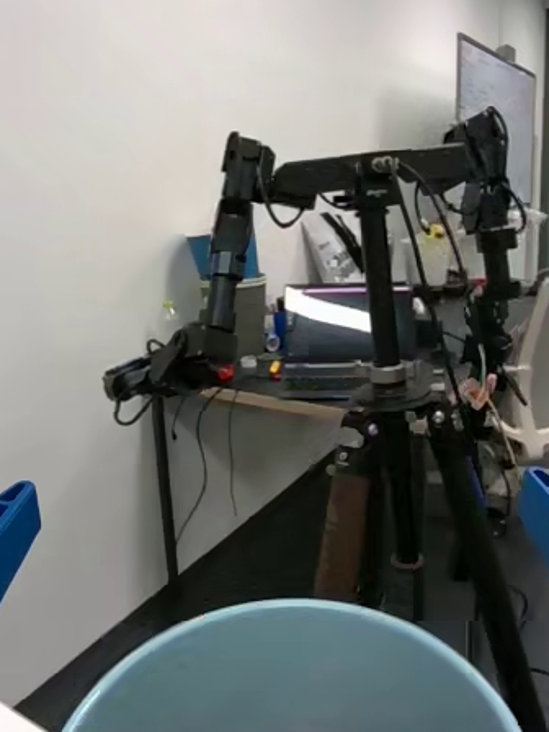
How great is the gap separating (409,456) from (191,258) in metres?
1.274

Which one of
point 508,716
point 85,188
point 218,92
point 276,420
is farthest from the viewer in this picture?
point 276,420

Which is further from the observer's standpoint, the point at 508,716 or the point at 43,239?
the point at 43,239

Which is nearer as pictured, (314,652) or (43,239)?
(314,652)

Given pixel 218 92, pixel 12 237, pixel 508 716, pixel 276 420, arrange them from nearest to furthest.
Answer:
pixel 508 716 → pixel 12 237 → pixel 218 92 → pixel 276 420

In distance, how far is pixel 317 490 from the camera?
262.4cm

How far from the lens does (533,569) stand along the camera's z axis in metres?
2.148

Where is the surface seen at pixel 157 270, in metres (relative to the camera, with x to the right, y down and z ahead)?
(-0.326, -0.269, 1.782)

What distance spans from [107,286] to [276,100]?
100.6cm

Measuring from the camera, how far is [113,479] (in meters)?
1.746

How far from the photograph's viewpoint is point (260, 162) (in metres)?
0.710

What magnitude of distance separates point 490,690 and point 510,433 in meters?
1.893

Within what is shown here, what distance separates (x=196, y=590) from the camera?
2039 mm

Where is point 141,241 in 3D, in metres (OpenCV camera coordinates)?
(-0.360, -0.340, 1.719)

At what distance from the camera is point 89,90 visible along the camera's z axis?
1508 millimetres

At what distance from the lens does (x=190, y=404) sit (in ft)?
6.465

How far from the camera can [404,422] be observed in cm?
75.2

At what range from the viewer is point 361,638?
29.1 cm

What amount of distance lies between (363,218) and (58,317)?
101.2 centimetres

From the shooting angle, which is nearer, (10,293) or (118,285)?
(10,293)

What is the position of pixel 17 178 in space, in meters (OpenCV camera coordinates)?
(-0.567, -0.413, 1.380)

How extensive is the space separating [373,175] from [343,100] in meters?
2.111

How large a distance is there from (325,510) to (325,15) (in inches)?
75.47
